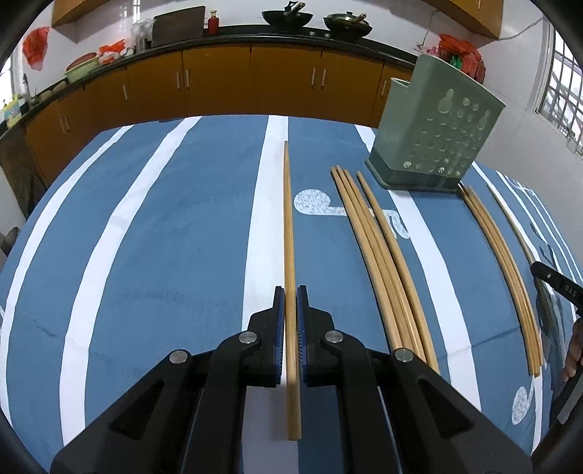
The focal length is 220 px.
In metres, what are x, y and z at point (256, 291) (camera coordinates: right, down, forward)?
(-0.020, 0.033, 0.131)

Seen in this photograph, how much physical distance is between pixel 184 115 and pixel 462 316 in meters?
1.46

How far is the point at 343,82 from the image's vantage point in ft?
3.41

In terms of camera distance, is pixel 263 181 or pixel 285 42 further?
pixel 285 42

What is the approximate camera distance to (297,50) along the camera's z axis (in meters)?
0.88

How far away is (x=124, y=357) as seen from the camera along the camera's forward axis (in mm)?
90

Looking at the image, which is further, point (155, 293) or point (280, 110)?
point (280, 110)

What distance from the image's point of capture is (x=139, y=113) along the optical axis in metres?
1.00

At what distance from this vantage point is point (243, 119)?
11.13 inches

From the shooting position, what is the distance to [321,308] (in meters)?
0.13

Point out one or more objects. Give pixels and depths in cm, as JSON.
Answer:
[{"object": "wooden chopstick", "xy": [289, 219], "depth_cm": 16.7}, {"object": "green perforated utensil holder", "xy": [434, 135], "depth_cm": 16.4}, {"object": "blue striped tablecloth", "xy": [164, 237], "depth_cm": 14.7}]

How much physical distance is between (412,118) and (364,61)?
1.21 meters

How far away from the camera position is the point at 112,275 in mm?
121

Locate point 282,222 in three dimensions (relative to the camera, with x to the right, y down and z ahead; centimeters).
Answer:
(-0.6, -1.0, 16.7)

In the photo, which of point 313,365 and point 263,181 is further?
point 263,181

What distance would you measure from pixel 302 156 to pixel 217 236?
0.433ft

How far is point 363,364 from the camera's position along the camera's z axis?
61mm

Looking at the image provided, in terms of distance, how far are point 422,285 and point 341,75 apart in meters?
1.29
